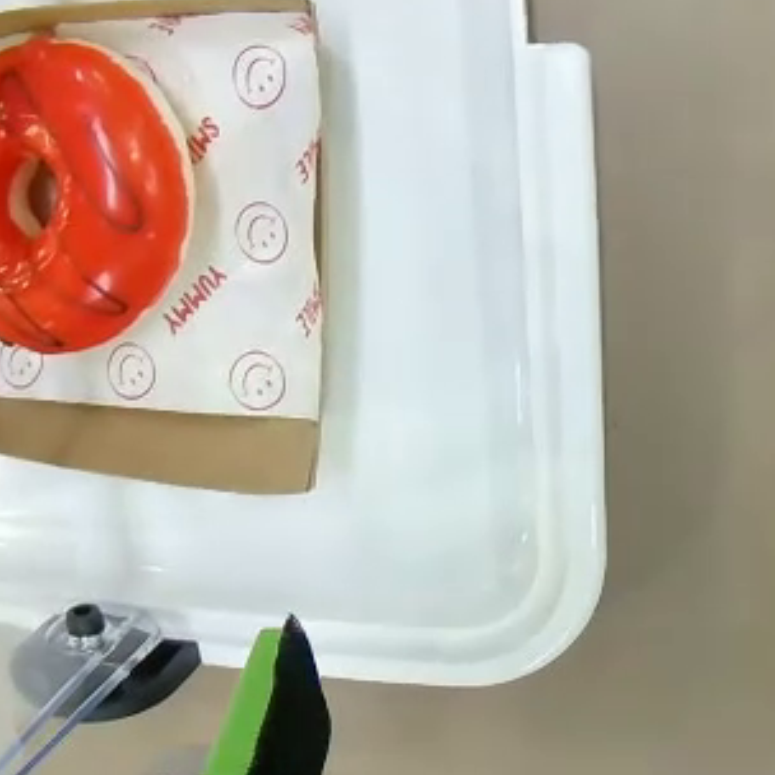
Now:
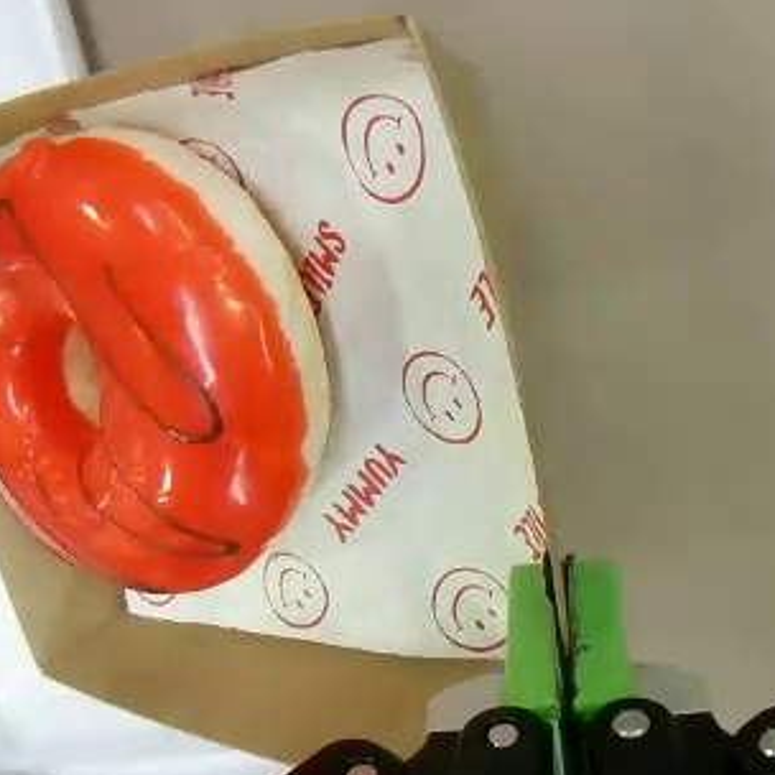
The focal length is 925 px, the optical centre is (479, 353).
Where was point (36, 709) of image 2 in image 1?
[190, 542]
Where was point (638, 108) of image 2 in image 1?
out of view
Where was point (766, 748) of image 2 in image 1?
on the gripper
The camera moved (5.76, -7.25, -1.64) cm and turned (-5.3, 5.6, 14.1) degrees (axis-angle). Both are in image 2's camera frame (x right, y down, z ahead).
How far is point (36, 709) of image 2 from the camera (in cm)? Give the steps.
Same point in image 1: (190, 542)
Lens distortion: too large to triangulate
Depth ≈ 30.0 cm
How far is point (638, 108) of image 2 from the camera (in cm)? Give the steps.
Same point in image 1: out of view, so can't triangulate
Depth ≈ 23.5 cm
